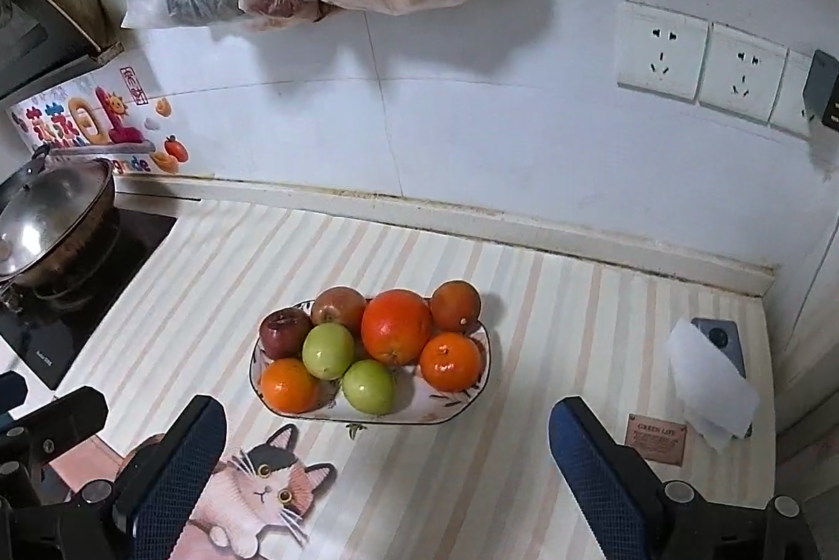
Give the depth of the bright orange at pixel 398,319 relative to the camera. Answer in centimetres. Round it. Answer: 44 centimetres
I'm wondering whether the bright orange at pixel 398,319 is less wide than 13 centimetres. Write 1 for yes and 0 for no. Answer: 1
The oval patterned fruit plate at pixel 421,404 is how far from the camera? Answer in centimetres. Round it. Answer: 44 centimetres
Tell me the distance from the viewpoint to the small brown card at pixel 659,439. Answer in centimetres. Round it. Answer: 37 centimetres
